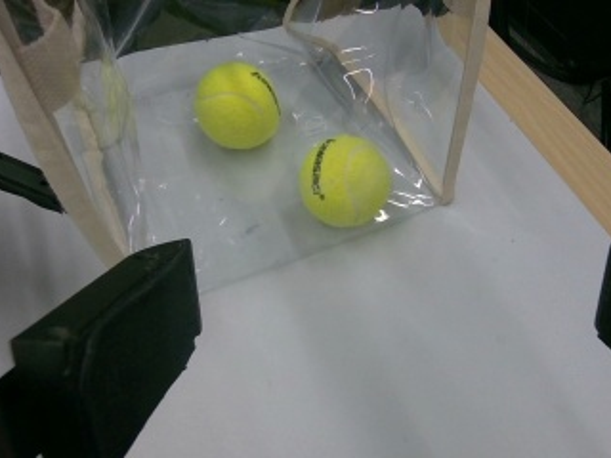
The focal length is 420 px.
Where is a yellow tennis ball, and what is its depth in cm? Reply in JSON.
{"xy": [237, 109], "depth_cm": 31.1}
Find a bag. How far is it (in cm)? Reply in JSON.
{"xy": [367, 63], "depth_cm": 42.3}
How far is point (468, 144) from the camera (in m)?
0.385
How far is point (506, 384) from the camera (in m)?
0.274
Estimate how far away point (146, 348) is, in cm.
6.8
